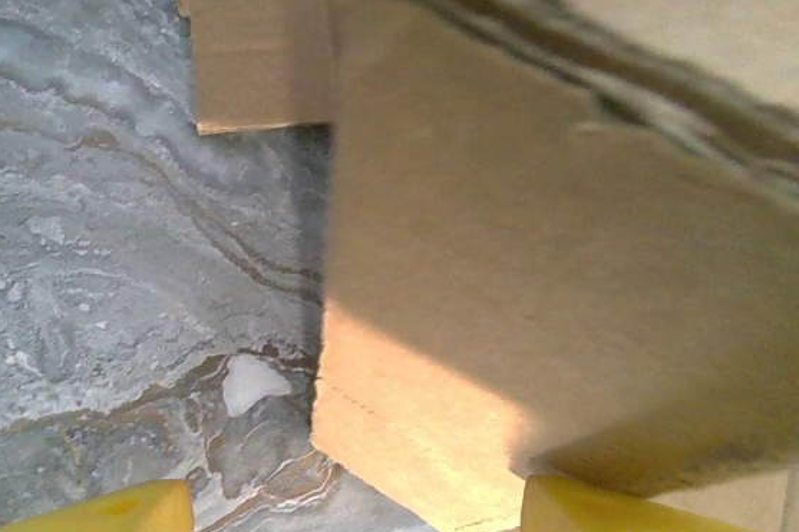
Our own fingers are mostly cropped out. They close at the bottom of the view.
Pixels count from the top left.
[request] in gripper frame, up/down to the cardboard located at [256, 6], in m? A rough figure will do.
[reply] 0.08 metres up.
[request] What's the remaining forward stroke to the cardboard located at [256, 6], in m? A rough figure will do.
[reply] 0.16 metres.
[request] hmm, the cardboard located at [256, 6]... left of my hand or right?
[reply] Left.
